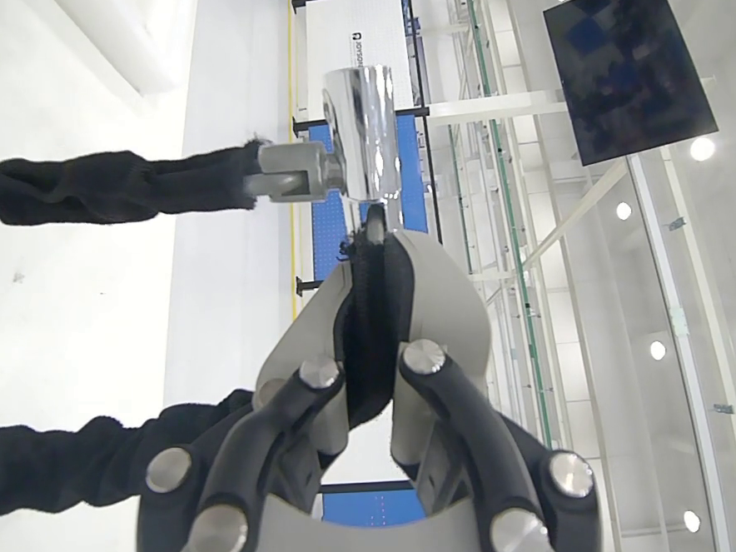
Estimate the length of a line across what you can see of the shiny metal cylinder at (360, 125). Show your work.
Physical span ≈ 3.7 cm
Opposite edges: (356, 68), (367, 202)
Apparent span = sqrt((367 - 356)^2 + (202 - 68)^2) = 134 px
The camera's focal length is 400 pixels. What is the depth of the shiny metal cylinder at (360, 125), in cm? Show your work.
Distance = focal length * physical span / apparent span = 400 * 3.7 / 134 = 11.0 cm
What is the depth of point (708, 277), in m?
3.47
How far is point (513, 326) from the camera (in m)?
5.02
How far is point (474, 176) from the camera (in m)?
5.29
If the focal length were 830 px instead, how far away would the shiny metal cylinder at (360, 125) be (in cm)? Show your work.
Distance = focal length * physical span / apparent span = 830 * 3.7 / 134 = 22.9 cm
